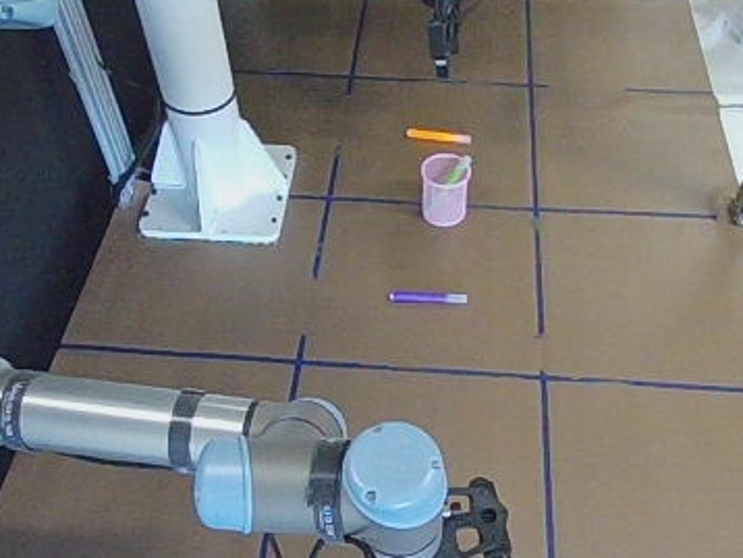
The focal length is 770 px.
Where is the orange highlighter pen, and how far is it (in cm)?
(422, 133), 158.7 cm
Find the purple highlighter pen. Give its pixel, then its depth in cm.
(434, 297), 133.0 cm
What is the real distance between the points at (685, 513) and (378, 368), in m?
0.515
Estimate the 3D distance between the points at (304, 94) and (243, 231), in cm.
45.5
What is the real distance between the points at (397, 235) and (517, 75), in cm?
57.0
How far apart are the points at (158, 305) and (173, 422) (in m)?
0.671
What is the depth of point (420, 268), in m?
1.382
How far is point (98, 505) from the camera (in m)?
1.109
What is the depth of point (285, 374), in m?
1.239
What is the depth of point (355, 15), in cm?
186.2
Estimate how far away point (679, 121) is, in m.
1.628
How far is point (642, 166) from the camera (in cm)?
154.5
